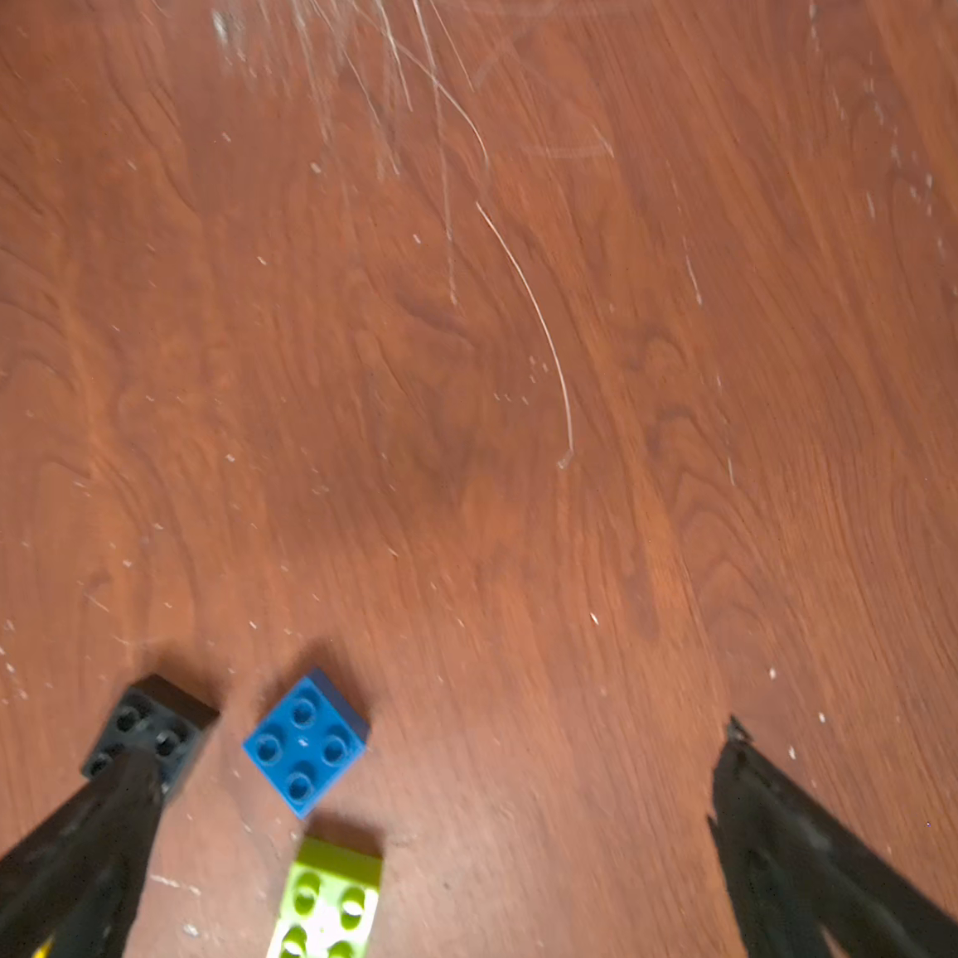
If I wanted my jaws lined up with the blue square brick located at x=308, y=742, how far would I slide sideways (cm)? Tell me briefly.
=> Should be 5.1 centimetres to the left.
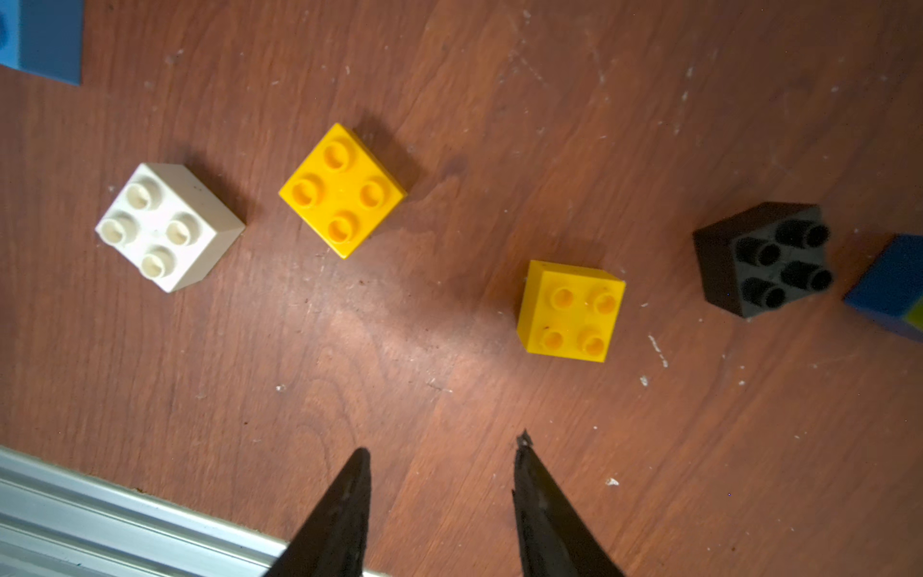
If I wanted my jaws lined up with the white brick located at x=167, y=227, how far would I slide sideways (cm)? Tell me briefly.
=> Should be 9.7 centimetres to the left.
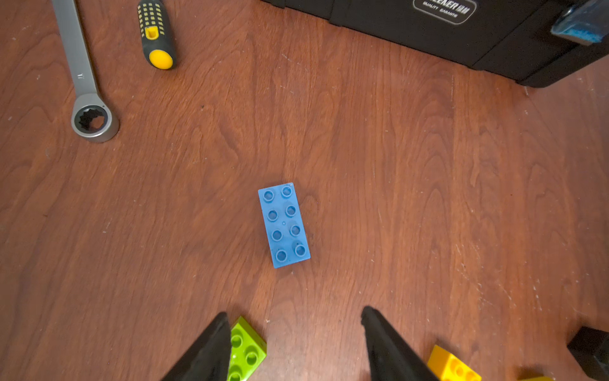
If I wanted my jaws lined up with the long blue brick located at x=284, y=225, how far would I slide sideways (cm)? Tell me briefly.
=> Should be 1.5 centimetres to the left.
